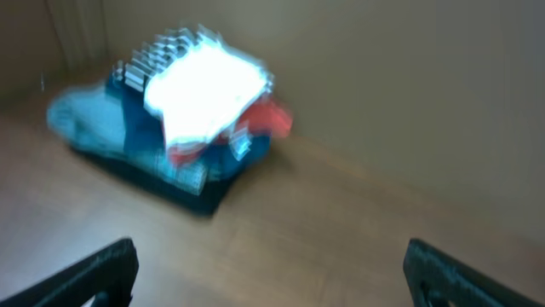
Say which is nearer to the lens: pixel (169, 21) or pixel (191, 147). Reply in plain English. Comparing how far pixel (169, 21) and pixel (191, 147) are from the camera, the nearer is pixel (191, 147).
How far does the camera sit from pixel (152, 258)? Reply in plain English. The distance from the camera to pixel (152, 258) is 0.392 metres.
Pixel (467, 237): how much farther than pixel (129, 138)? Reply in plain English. How much farther pixel (467, 237) is than pixel (129, 138) from the camera: 0.173 metres.
